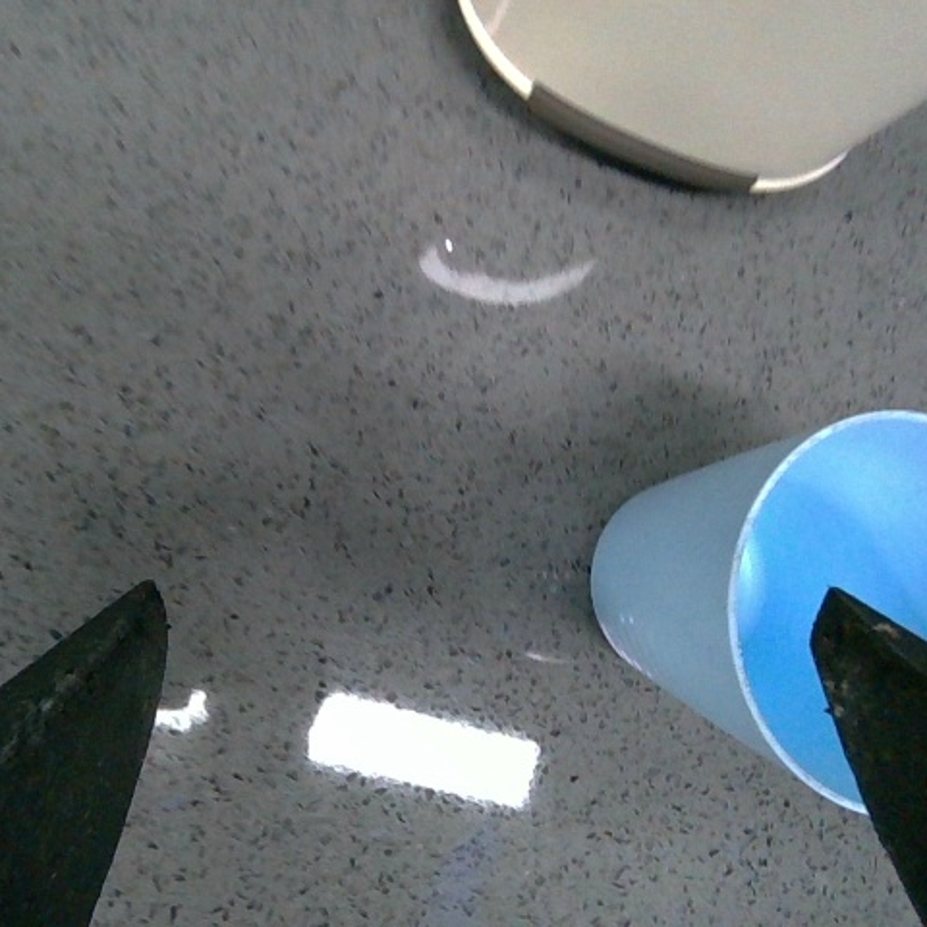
how far ahead along the gripper direction is the cup at (898, 510)
Tell me briefly. -> It's 6.9cm.
Is the cup at (898, 510) right of the gripper or left of it? Tell me briefly. -> The answer is right.
